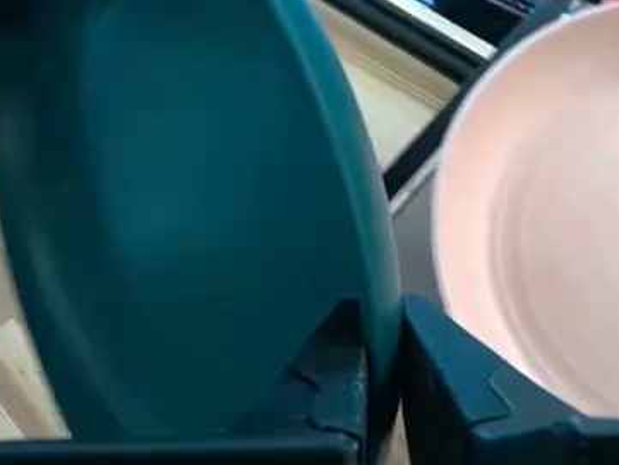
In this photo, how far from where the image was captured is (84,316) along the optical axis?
197mm

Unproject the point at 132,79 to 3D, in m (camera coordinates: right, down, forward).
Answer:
(-0.050, -0.043, 0.158)

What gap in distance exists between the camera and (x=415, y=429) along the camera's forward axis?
0.267 ft

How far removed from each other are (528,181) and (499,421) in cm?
18.2

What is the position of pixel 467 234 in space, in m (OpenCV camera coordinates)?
(0.061, 0.001, 0.211)

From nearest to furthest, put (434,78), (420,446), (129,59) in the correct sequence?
(420,446) < (129,59) < (434,78)

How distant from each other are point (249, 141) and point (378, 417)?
0.073 m

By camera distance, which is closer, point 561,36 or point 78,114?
point 78,114

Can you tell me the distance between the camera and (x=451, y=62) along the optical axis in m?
0.422

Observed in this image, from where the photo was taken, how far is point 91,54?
0.553ft

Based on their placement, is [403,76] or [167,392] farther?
[403,76]

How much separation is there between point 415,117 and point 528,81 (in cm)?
21.9

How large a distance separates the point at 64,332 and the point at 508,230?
6.83 inches

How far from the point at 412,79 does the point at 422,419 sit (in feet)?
1.306

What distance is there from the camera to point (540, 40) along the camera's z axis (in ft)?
0.675

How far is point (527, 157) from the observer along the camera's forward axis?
0.223 m

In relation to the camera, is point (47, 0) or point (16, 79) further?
point (16, 79)

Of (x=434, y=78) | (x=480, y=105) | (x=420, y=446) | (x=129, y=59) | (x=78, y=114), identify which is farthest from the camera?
(x=434, y=78)

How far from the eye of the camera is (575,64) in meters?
0.215

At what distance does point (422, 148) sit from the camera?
219mm

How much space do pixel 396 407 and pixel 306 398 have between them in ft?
0.094

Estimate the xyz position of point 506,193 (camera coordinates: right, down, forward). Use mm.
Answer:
(80, -16, 221)

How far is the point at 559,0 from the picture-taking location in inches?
9.09
